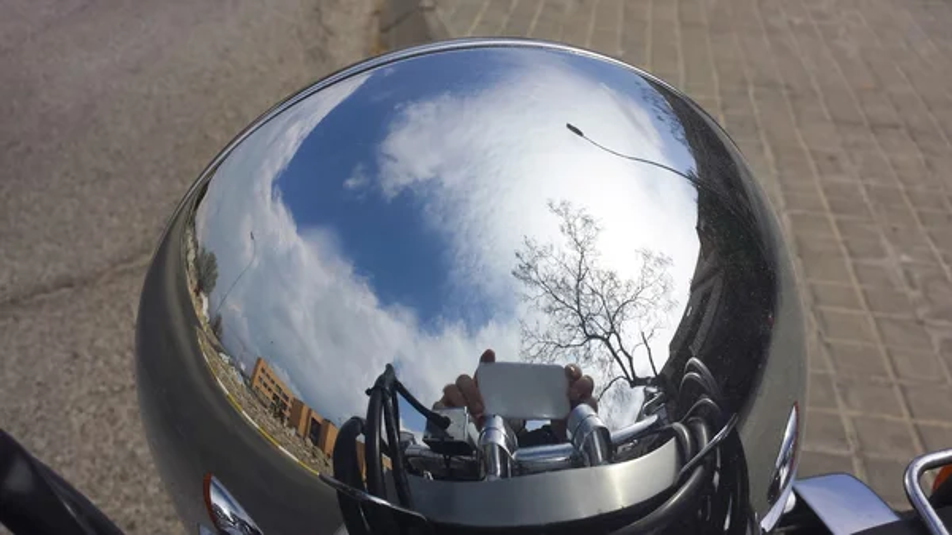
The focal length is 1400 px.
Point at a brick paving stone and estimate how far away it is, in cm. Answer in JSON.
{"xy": [884, 437], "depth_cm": 212.0}
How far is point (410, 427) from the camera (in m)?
0.920
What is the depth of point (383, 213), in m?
0.968
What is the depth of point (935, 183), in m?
2.812
